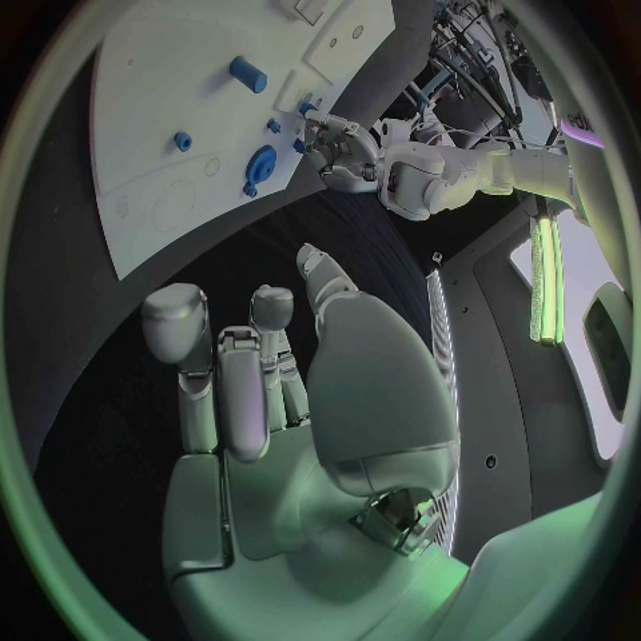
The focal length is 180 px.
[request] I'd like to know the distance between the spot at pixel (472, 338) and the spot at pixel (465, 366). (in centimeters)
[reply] about 26.7 cm
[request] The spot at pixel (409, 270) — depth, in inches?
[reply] about 83.9 in
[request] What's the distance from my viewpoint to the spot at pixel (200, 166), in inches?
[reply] about 6.3 in
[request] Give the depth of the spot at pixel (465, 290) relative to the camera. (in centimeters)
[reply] about 173.1 cm
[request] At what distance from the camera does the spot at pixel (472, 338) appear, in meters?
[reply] about 1.354 m
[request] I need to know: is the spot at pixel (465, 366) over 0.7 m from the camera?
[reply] yes
